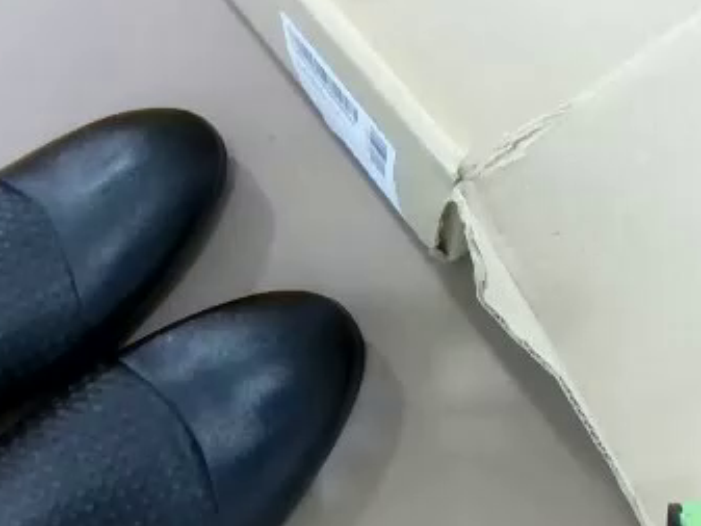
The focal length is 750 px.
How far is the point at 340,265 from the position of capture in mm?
271

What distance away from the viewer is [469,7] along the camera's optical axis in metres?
0.284

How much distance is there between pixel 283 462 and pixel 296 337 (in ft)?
0.136

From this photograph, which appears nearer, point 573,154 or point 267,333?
point 573,154

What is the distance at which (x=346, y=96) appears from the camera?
0.622 ft

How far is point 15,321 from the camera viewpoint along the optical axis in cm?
23.4

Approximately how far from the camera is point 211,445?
9.11 inches

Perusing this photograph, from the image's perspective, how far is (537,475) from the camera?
25.1 cm

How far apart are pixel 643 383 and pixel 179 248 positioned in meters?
0.164

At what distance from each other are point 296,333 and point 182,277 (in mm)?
57

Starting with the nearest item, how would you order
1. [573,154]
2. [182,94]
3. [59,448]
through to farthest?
1. [573,154]
2. [59,448]
3. [182,94]

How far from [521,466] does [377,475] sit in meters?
0.051

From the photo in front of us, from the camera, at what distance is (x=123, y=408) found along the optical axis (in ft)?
0.758

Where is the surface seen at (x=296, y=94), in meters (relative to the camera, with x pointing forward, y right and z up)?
(0.283, -0.020, 0.065)

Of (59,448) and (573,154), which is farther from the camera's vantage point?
(59,448)

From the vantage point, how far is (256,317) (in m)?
0.248

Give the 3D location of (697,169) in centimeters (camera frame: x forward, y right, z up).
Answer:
(16.3, 8.1, 2.4)
